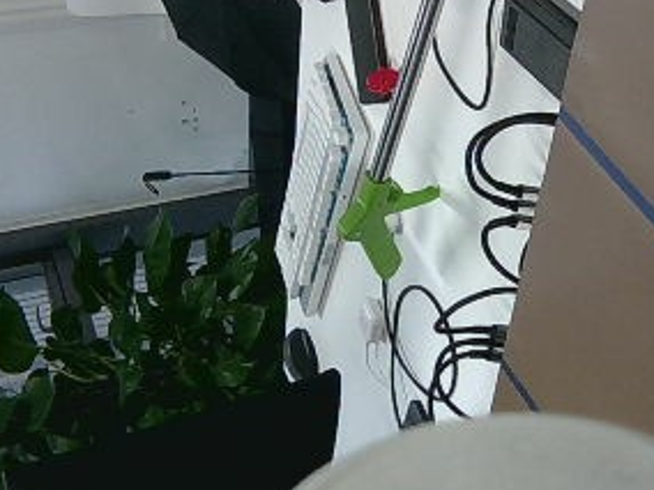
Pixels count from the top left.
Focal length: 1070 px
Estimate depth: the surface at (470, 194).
Approximately 100.4 cm
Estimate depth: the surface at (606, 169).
Approximately 64.8 cm
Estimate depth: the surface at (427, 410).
Approximately 120.1 cm
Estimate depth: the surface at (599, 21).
Approximately 61.8 cm
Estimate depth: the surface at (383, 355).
Approximately 132.6 cm
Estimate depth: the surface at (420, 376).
Approximately 121.9 cm
